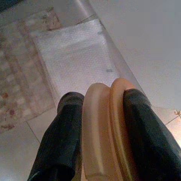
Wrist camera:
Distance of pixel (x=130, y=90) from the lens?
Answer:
Depth: 90 mm.
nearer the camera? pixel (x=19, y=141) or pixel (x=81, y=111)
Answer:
Looks like pixel (x=81, y=111).
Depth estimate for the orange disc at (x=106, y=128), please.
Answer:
71 mm from the camera.
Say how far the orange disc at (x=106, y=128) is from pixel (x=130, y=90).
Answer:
Straight line: 30 mm.
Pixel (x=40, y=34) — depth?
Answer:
About 638 mm.
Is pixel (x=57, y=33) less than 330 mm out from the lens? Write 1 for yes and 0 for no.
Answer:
0
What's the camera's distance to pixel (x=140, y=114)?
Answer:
I'd say 67 mm.
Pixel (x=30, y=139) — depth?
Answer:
Depth: 636 mm.
